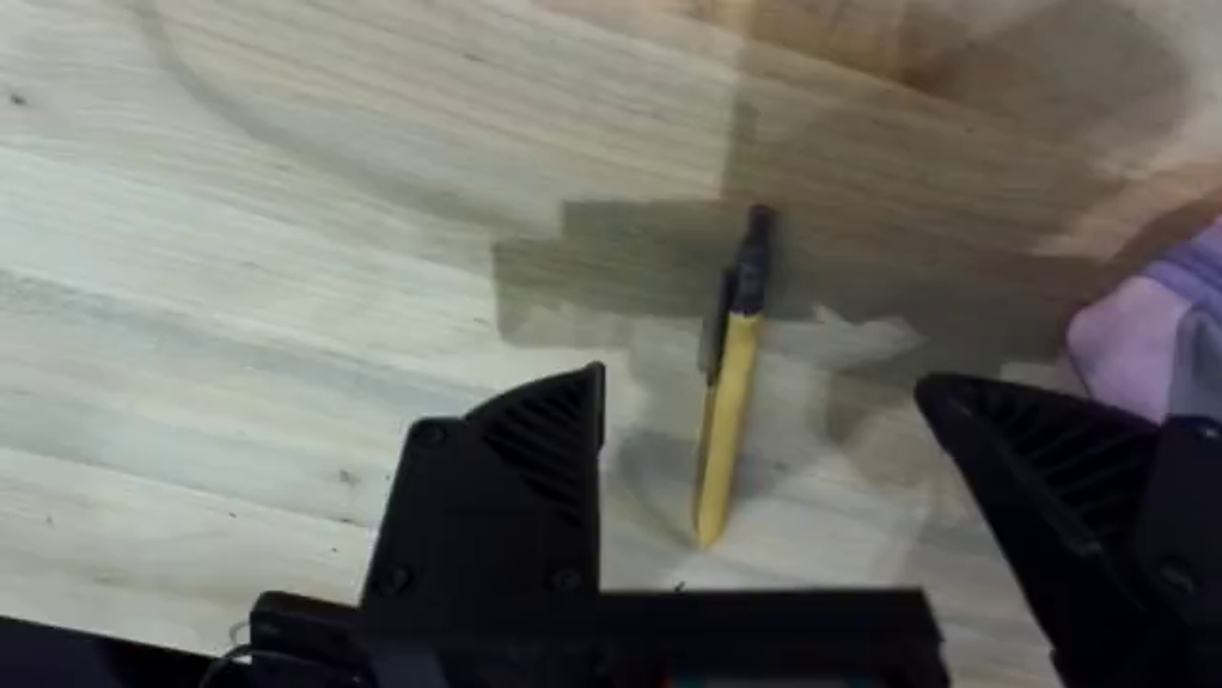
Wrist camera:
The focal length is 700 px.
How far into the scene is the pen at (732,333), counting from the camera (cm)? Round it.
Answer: 23
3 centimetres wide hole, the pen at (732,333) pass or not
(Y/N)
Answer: Y
